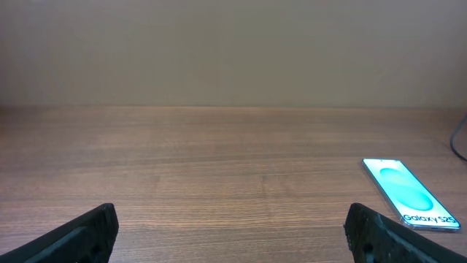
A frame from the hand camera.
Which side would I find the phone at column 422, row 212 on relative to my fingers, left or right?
Right.
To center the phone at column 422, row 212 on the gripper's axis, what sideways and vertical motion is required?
25.8 centimetres to the right and 16.8 centimetres down.
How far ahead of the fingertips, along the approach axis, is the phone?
16.9 centimetres.
